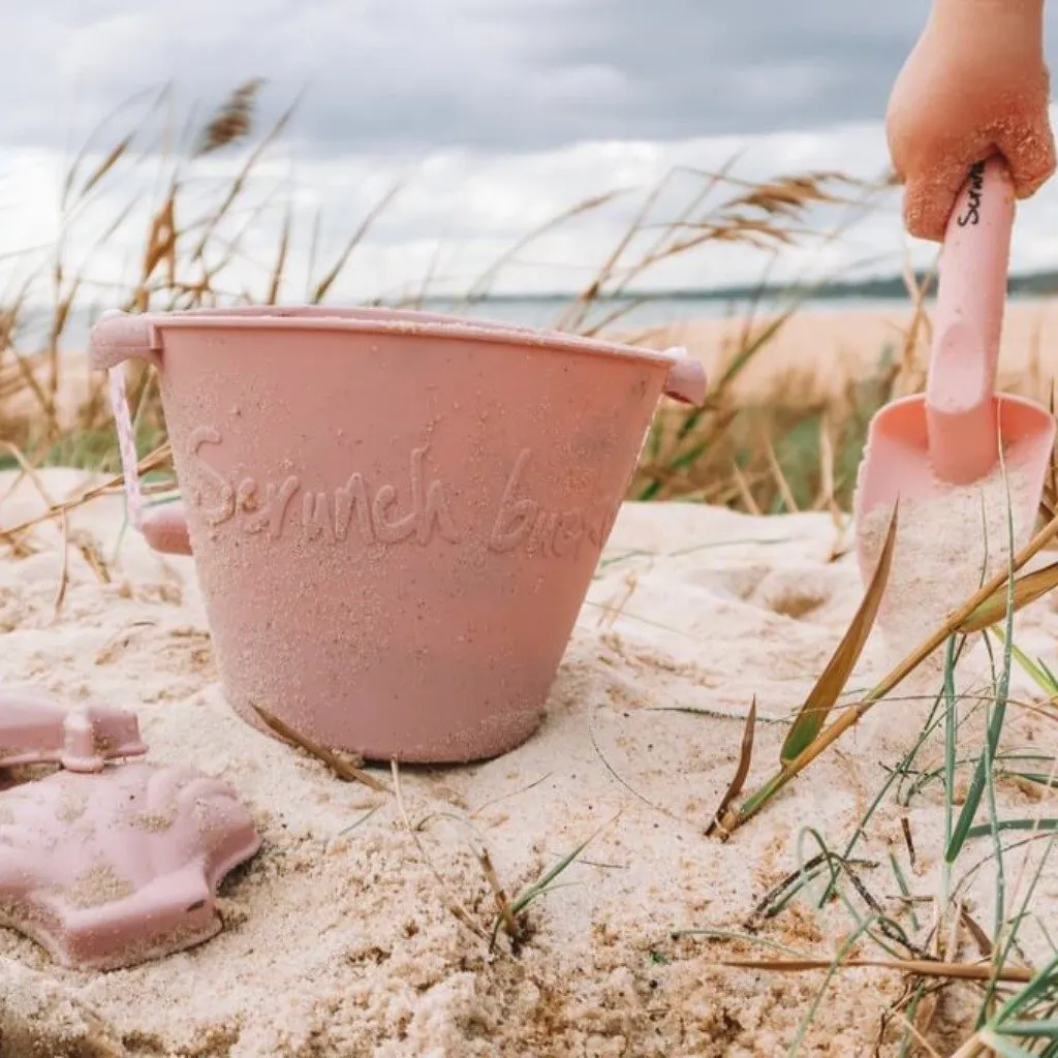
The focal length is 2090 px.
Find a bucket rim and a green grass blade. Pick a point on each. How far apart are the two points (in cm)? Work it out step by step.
Bucket rim: at (403, 325), depth ≈ 66.8 cm
Green grass blade: at (842, 658), depth ≈ 62.2 cm
Gap in the image plane ≈ 16.9 cm
Depth gap = 66.8 − 62.2 = 4.6 cm
Total distance = √(gap in the image plane² + depth gap²) = √(16.9² + 4.6²) = 17.5 cm
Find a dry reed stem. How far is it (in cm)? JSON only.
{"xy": [885, 965], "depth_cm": 52.9}
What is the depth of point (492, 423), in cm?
68.3
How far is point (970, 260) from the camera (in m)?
0.703
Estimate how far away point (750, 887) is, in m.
0.631
